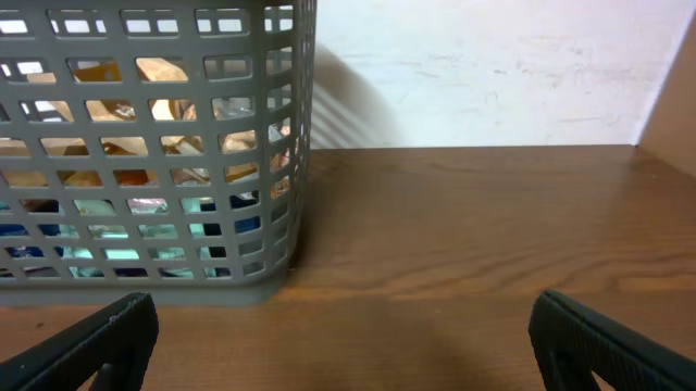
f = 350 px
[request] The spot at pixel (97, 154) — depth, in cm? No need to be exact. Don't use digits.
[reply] Twenty-two centimetres
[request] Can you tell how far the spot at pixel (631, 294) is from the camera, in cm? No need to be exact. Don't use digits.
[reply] Thirty-three centimetres
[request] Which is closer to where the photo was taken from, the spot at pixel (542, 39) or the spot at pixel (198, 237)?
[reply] The spot at pixel (198, 237)
